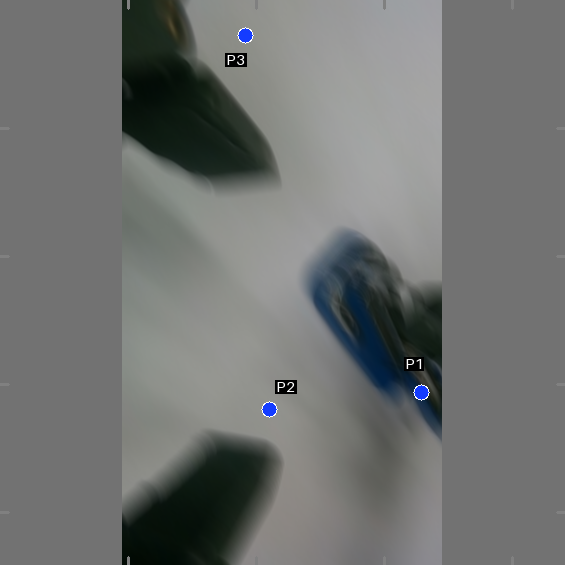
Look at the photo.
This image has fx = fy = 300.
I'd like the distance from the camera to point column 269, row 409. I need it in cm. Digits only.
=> 18.4
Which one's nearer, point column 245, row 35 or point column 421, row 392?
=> point column 245, row 35
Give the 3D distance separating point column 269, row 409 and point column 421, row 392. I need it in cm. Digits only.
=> 12.4
